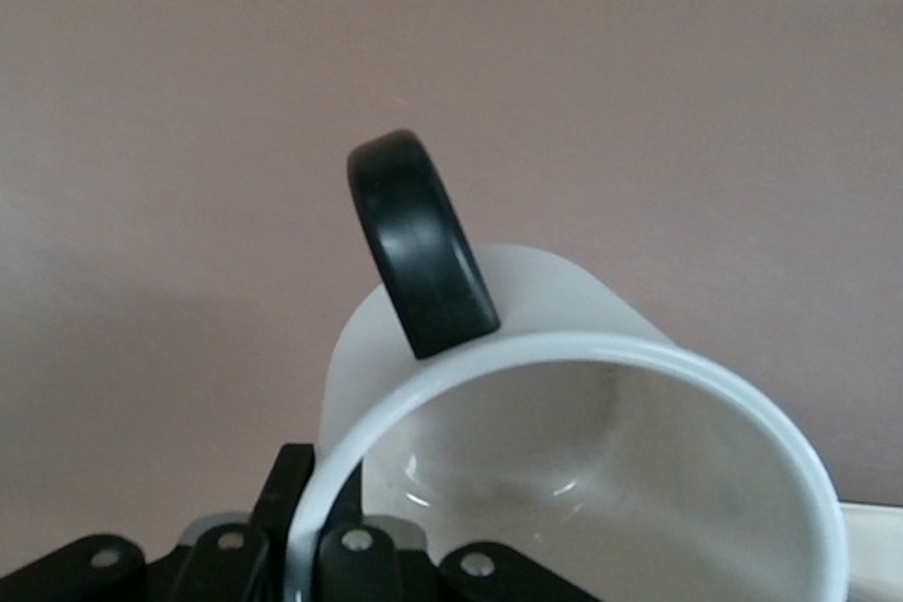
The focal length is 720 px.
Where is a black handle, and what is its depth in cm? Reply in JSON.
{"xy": [411, 223], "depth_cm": 12.3}
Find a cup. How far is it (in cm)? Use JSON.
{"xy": [563, 435], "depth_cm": 20.1}
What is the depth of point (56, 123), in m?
0.403
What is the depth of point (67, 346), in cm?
39.3
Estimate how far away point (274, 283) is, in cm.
40.8
